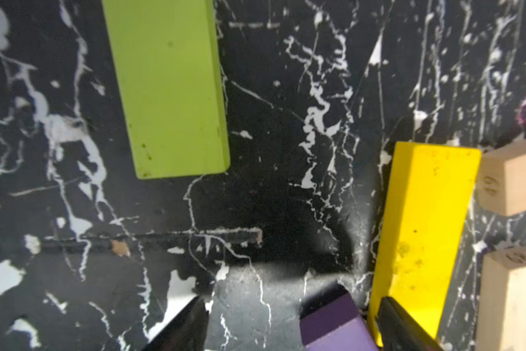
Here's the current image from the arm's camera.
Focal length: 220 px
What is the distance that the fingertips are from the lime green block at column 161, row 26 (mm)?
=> 107 mm away.
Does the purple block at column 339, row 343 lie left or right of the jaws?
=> Confirmed: right.
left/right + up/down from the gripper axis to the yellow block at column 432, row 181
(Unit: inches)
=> Move 2.1 in right and 1.9 in up.
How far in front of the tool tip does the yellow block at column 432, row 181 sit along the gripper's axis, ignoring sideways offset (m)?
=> 0.017 m more.
